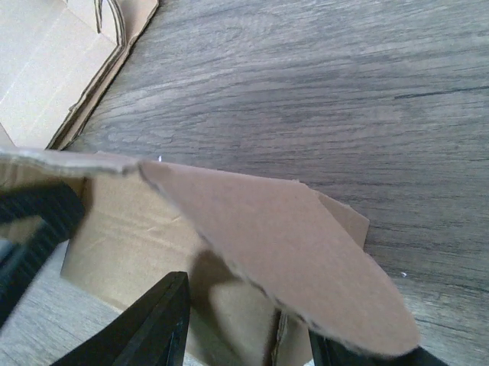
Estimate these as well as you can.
What's the range from the camera to the paper box seen at (x=63, y=49) (centimeters)? No need to be exact. Answer in JSON. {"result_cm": 36}
Is the paper box seen at (x=63, y=49) positioned to the left or right of the gripper in this frame? Answer in JSON. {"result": "left"}
need the TCP aimed at the paper box seen at (x=63, y=49), camera frame up or down? Answer in JSON. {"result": "up"}
